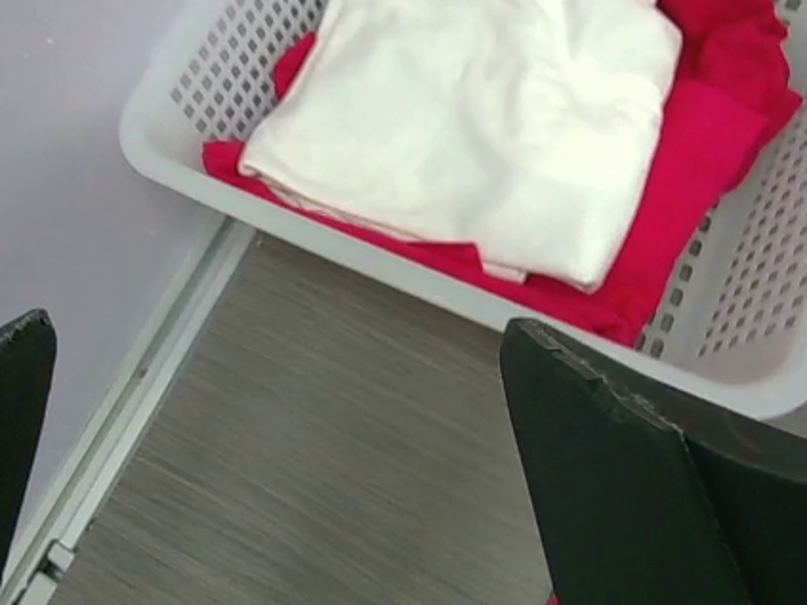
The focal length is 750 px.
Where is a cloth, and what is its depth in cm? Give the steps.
Location: (475, 100)
Edges: (320, 31), (655, 148)
Apparent size = √((655 - 320)² + (148 - 31)²) = 355 px
True size ≈ 21.3 cm
Distance = focal length × true size / apparent size = 750 × 21.3 / 355 = 45.0 cm
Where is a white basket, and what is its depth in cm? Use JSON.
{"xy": [771, 277], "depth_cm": 33.9}
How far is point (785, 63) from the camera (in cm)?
39.6
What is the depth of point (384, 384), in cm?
41.9
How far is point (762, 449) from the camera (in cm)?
8.3
